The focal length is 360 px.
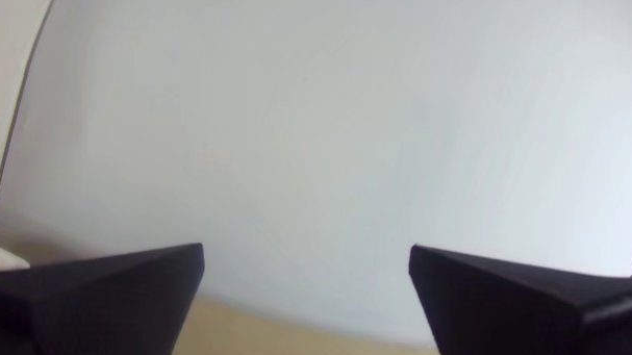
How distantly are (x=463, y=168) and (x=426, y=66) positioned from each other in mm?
230

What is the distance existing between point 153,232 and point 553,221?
0.935m

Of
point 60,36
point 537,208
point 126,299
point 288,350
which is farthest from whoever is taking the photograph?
point 537,208

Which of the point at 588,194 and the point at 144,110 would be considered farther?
the point at 588,194

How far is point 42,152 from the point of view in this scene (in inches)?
24.14

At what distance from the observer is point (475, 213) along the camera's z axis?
2.419 ft

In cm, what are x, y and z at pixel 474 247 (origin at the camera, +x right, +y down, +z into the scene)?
(35.5, 15.9, 74.3)

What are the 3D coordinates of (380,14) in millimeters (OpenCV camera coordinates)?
(136, -338, 684)

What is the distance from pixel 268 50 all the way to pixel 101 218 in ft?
1.573

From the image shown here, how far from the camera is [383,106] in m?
0.695

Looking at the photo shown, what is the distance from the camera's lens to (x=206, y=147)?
0.658 m

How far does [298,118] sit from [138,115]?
31.6 centimetres

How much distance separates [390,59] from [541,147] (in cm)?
43.8

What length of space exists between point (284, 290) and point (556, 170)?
71.5cm

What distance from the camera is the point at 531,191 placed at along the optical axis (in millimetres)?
755

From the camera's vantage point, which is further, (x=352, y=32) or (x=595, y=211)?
(x=595, y=211)

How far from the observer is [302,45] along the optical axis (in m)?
0.669

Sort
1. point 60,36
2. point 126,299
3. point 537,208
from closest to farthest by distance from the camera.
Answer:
point 126,299
point 60,36
point 537,208

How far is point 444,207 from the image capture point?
0.726 meters

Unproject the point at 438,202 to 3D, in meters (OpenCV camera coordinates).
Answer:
(0.258, 0.054, 0.724)

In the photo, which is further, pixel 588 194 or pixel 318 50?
pixel 588 194

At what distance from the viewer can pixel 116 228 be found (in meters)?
0.644

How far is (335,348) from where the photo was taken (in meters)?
0.546
